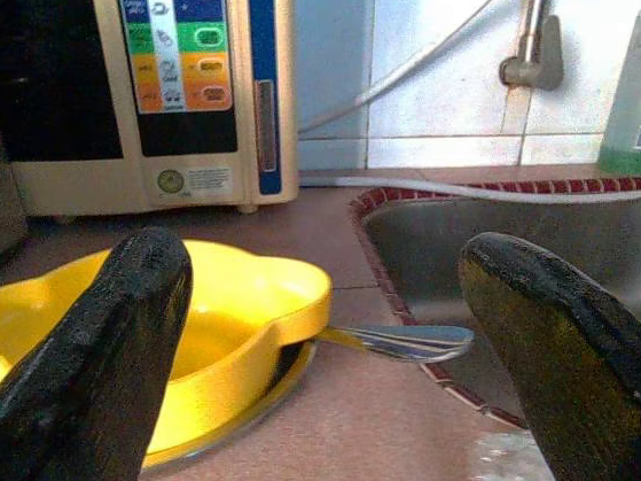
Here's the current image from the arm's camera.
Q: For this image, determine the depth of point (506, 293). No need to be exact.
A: 9 centimeters
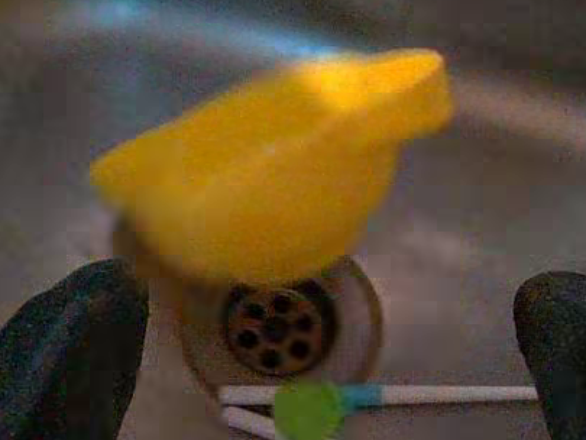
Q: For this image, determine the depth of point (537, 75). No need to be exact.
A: 26 centimeters
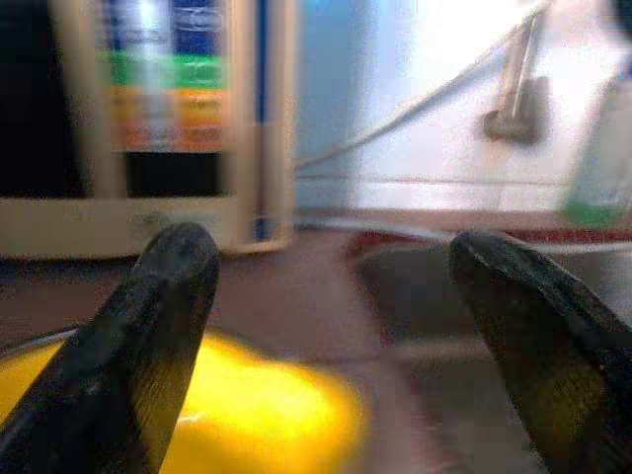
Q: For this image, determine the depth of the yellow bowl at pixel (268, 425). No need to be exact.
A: 13 centimeters
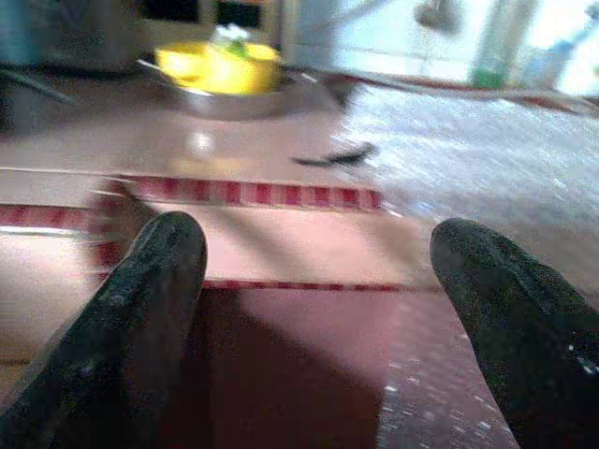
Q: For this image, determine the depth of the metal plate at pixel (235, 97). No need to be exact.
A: 36 centimeters
